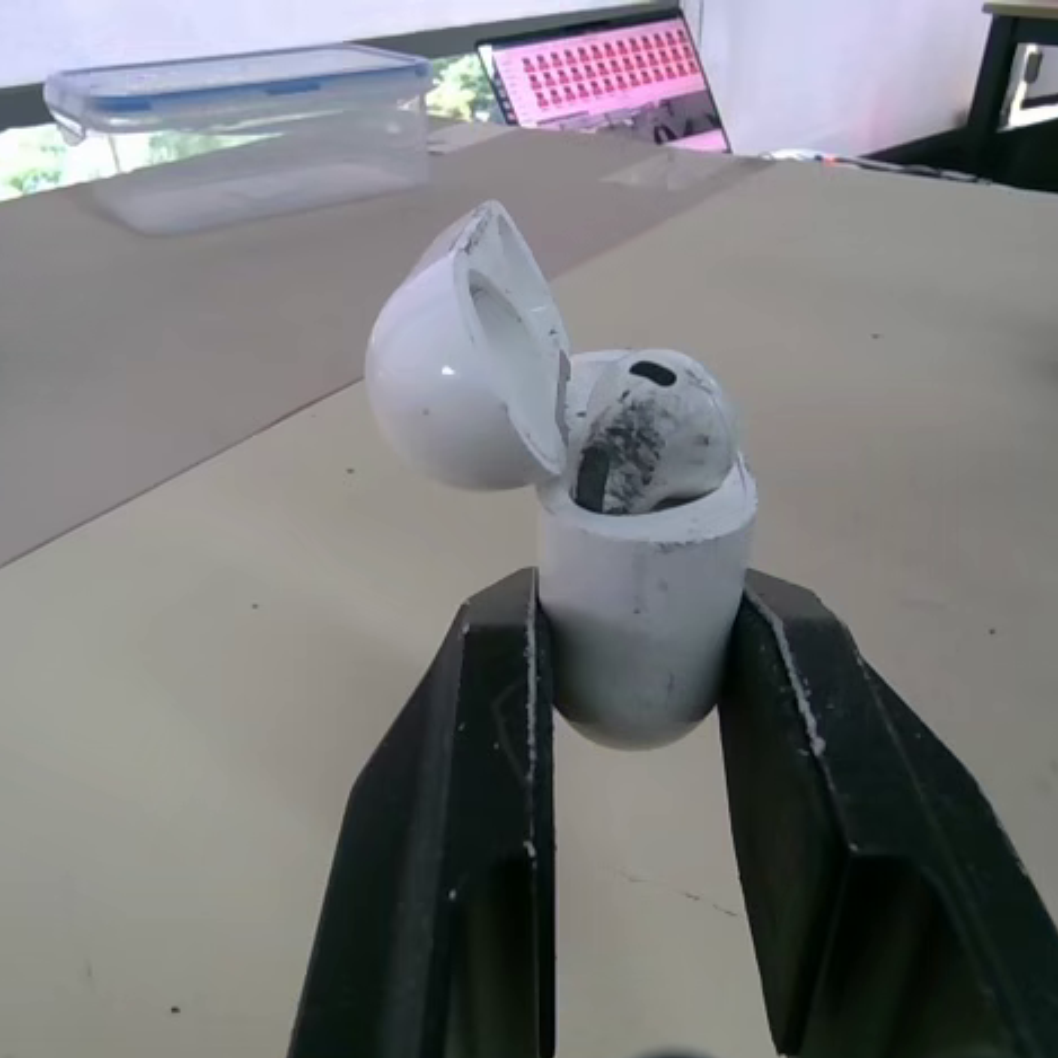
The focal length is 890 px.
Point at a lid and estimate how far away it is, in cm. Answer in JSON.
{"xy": [131, 95], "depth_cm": 44.9}
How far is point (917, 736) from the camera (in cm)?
6.9
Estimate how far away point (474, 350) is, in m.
0.068
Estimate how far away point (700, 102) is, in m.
1.107
